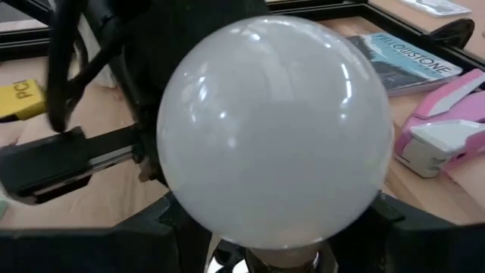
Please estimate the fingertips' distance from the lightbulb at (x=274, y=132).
6.1 cm
